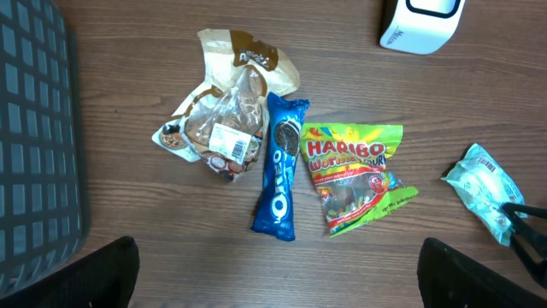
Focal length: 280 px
Operator: In the picture, if the pale green packet seen at column 483, row 184 slid a little to the right, would the sideways gap between the pale green packet seen at column 483, row 184 and the blue Oreo biscuit pack widen? Format: JSON
Robot: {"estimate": "yes"}
Operator: Pick the item nearer the photo's left edge: the pale green packet seen at column 483, row 184 or the blue Oreo biscuit pack? Format: JSON
Robot: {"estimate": "the blue Oreo biscuit pack"}
Operator: With the camera turning leftward, would whatever is at the centre of the current view leave the shot earlier or later than the grey basket seen at column 44, row 227? Format: JSON
Robot: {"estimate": "earlier"}
